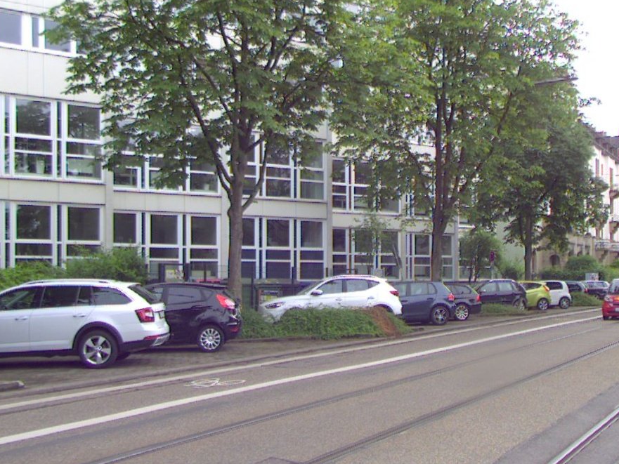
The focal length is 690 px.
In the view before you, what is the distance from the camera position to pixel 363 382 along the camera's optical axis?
9234 millimetres

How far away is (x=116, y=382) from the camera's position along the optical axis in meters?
9.38

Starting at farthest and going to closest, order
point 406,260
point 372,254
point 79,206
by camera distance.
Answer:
point 406,260 → point 372,254 → point 79,206

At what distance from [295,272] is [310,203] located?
3297mm

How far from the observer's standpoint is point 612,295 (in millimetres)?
25923

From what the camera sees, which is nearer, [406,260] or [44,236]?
[44,236]

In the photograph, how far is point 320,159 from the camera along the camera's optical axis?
111ft

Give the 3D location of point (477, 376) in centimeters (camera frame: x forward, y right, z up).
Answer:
(970, 237, -197)

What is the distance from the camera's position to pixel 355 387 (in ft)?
28.7

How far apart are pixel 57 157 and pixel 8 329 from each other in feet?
50.4

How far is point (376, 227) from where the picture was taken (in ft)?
120

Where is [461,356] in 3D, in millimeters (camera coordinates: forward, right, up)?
(12012, 2660, -2099)

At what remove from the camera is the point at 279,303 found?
774 inches

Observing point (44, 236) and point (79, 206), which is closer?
point (44, 236)

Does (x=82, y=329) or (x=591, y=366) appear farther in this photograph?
(x=82, y=329)

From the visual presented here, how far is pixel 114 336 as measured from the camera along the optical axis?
11941 mm

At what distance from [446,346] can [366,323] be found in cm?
422

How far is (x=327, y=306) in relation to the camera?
18.0 metres

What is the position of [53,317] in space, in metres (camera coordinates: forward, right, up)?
(11.85, -4.42, -1.43)

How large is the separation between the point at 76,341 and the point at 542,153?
31.4m

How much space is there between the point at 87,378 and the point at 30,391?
1.25m

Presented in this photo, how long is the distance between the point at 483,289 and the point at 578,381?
56.0ft

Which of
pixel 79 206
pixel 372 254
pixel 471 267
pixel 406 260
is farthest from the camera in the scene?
pixel 471 267
